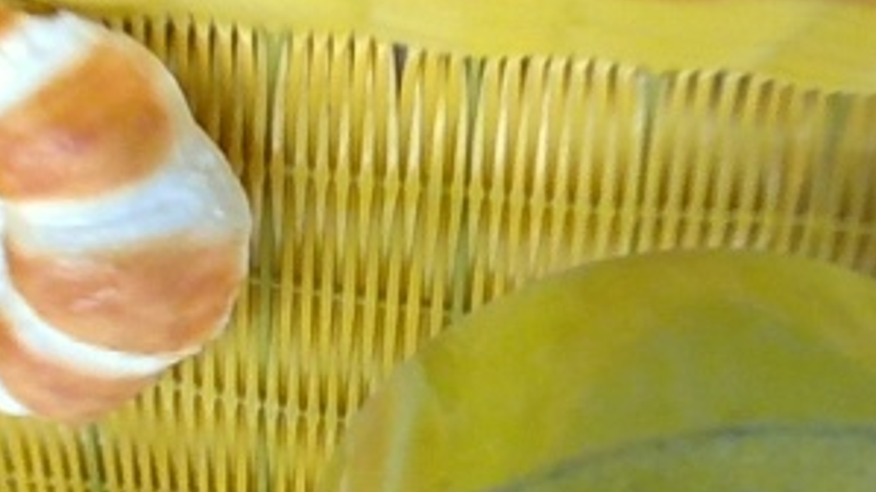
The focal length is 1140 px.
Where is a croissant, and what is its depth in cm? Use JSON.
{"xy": [104, 276], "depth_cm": 23.6}
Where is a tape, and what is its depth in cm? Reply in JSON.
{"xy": [640, 423], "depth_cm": 10.6}
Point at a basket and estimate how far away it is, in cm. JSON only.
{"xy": [464, 98], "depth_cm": 26.6}
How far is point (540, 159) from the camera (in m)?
0.271
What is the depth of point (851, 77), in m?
0.247
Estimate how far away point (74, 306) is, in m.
0.240
